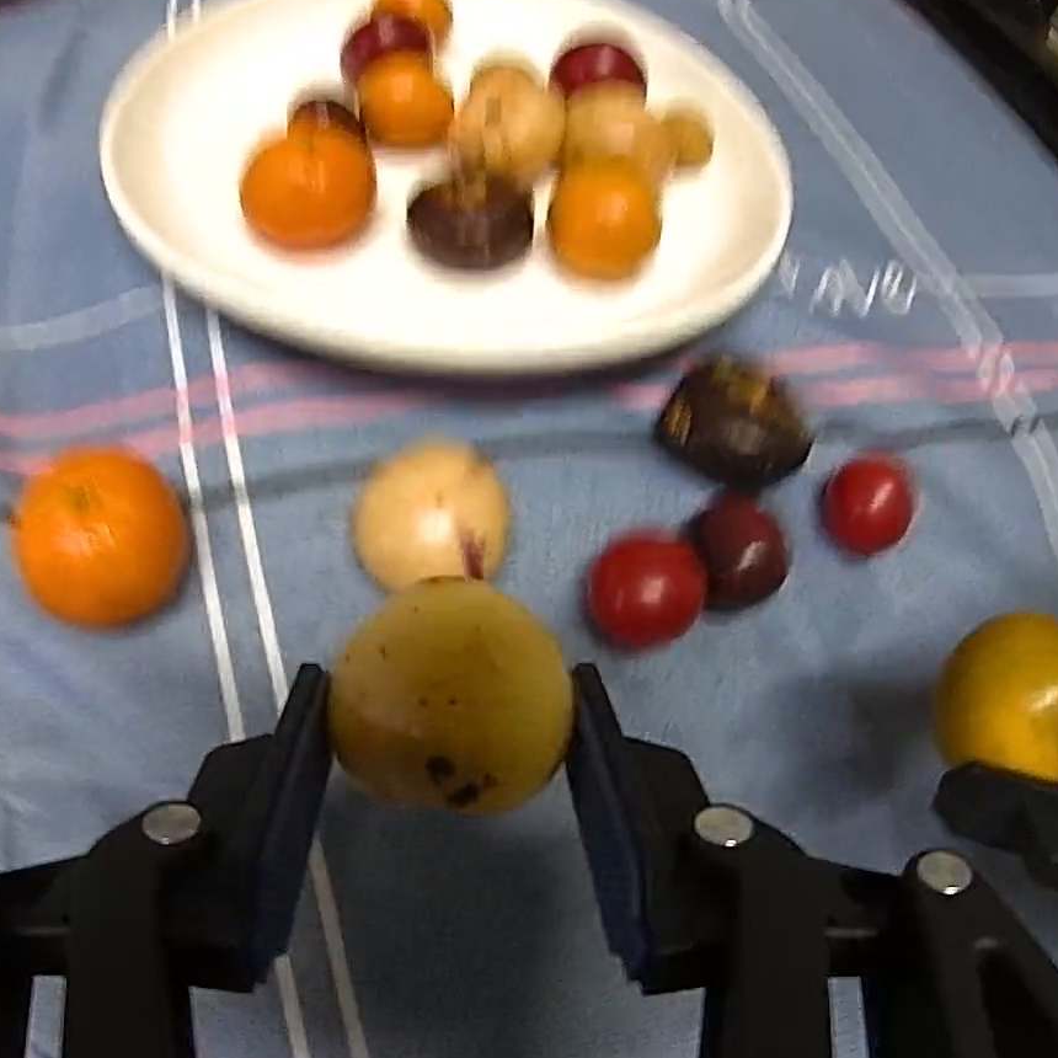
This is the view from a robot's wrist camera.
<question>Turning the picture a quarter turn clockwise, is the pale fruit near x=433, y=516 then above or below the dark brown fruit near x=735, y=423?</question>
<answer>Above.</answer>
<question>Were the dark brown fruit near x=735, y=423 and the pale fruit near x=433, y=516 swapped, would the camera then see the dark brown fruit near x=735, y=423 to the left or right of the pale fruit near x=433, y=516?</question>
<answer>Left.</answer>
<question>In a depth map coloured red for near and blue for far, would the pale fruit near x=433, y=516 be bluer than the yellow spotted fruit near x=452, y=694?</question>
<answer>Yes.</answer>
